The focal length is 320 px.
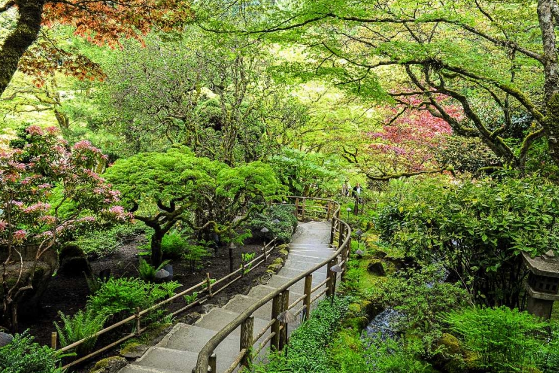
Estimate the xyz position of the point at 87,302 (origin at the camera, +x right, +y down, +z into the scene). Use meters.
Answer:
(-3.74, 2.27, 6.24)

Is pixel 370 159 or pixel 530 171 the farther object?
pixel 370 159

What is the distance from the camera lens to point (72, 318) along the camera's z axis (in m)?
6.20

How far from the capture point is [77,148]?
5247 mm

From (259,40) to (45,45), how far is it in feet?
12.6

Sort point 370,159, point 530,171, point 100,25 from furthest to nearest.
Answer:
point 370,159 > point 530,171 > point 100,25

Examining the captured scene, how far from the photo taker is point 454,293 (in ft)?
17.1

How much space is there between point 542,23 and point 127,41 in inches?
454

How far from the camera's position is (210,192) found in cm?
926

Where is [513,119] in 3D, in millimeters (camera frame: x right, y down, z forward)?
(8147, -2318, 10916)

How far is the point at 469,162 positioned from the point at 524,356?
9.38 meters

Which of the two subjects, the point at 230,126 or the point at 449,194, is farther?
the point at 230,126

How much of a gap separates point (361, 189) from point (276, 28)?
49.9 ft

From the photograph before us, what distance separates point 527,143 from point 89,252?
1251 cm

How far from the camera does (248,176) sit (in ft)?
26.6

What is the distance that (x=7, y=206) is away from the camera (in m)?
4.83

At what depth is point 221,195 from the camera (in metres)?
9.13

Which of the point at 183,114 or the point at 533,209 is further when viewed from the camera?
the point at 183,114

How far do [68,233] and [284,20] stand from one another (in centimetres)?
641

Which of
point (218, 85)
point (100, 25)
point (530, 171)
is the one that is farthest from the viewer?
point (218, 85)

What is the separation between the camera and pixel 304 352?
15.3 ft

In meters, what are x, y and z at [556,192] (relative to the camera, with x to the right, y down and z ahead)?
(4.53, 0.10, 5.14)

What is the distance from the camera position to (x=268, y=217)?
1294 cm
